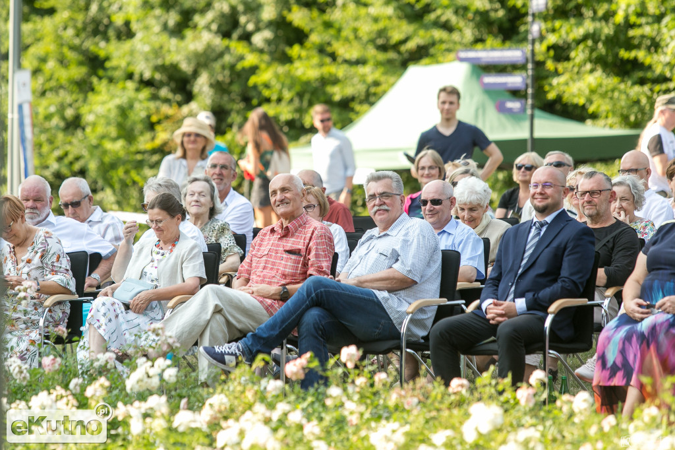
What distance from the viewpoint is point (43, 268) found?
1115 cm

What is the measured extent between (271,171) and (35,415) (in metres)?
11.2

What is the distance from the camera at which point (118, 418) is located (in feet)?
22.6

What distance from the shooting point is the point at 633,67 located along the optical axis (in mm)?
37562

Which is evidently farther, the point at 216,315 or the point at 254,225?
the point at 254,225

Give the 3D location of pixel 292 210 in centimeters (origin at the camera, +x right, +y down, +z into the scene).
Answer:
(-29, -9, 1102)

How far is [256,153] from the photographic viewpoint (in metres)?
18.4

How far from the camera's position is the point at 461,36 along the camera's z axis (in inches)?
1570

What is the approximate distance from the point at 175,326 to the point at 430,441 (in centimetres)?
431

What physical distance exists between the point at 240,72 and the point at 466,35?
341 inches

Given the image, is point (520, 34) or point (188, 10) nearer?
point (520, 34)

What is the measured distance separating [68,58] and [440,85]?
24341 millimetres

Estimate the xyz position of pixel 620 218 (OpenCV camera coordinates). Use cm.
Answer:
(197, -5, 1202)

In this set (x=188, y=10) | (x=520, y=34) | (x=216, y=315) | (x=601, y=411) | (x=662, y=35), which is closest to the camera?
(x=601, y=411)

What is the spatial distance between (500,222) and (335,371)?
5.41 meters

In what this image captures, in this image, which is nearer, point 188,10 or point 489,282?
point 489,282

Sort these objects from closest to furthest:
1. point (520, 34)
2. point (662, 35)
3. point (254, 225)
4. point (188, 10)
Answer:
1. point (254, 225)
2. point (662, 35)
3. point (520, 34)
4. point (188, 10)

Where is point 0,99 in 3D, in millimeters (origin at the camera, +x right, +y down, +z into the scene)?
(-985, -365, 5055)

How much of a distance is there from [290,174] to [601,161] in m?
26.2

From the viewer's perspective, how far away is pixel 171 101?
158ft

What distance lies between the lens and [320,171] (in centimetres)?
1936

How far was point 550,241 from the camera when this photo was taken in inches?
382

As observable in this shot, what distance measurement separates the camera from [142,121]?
4672 centimetres
